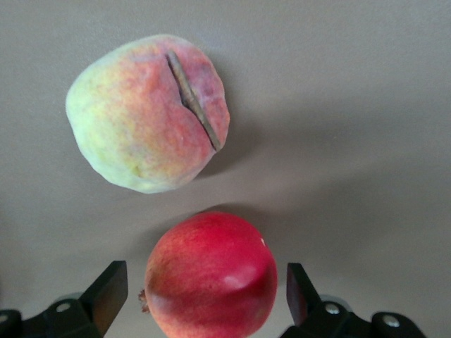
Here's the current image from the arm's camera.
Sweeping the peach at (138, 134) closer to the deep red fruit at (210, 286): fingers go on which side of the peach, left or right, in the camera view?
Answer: left
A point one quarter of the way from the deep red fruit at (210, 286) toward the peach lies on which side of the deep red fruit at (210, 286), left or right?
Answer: left
